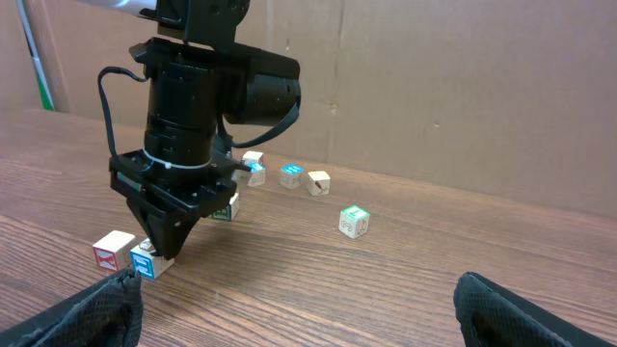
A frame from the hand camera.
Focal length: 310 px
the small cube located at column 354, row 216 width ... 38 mm
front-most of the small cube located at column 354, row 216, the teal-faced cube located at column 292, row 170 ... The small cube
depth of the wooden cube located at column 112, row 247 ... 333 mm
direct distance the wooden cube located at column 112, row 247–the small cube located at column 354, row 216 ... 287 mm
